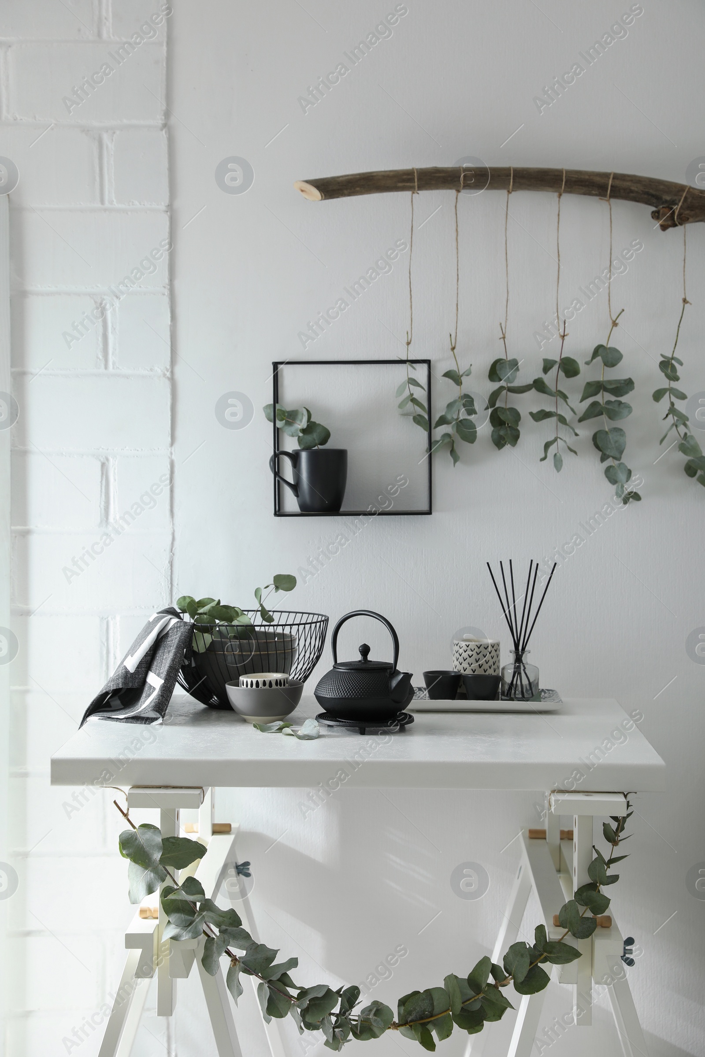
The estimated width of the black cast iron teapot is 0.16m.
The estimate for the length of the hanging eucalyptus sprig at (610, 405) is 0.56m.
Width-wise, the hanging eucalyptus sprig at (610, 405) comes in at 0.09m.
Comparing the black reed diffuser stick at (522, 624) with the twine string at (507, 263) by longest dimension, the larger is the twine string.
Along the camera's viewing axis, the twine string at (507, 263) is 1.97m out.
